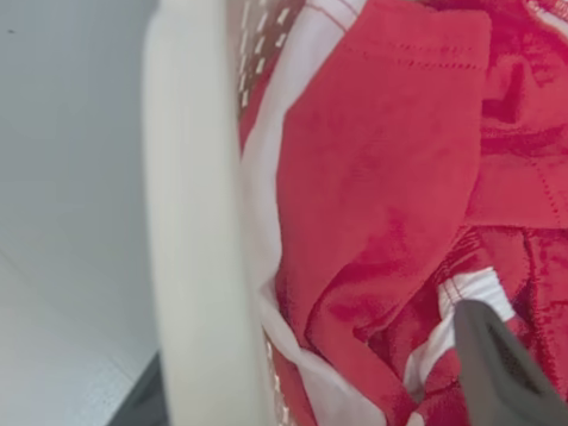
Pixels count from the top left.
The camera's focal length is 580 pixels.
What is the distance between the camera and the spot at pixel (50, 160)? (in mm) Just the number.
208
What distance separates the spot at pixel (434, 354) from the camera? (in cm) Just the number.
19.7
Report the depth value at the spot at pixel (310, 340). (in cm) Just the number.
18.6
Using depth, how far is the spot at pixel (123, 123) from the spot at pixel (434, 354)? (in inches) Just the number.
5.2
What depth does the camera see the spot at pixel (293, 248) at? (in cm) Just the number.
17.6
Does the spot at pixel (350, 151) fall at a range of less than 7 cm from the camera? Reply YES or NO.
NO.
